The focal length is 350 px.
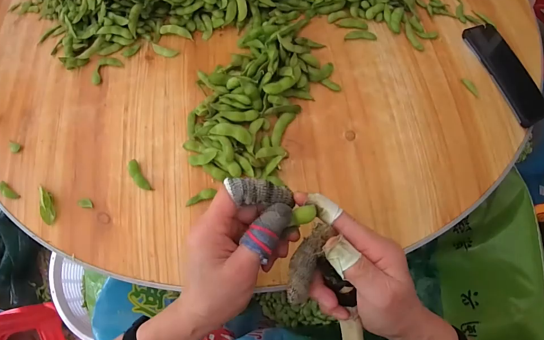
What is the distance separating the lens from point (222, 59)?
42.4cm

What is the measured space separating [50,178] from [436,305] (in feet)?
1.874

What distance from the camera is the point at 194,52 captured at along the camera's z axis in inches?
16.80

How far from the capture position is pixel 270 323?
49.1 centimetres

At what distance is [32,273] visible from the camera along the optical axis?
96.9cm

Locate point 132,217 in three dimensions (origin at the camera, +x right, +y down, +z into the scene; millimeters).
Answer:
(-155, 53, 361)

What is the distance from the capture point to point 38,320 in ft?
2.704

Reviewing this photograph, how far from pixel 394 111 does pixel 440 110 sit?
0.065 metres

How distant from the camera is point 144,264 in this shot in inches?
13.57

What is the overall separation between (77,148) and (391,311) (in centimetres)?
39.3

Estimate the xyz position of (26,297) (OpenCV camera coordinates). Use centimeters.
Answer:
(-84.7, 43.6, 91.6)

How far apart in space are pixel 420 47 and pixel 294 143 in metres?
0.230

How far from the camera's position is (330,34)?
0.433 m

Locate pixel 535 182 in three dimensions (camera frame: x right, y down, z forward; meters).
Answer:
(0.947, 0.026, 0.971)

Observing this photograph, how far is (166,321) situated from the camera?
26.0 centimetres

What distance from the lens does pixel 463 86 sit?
0.404m
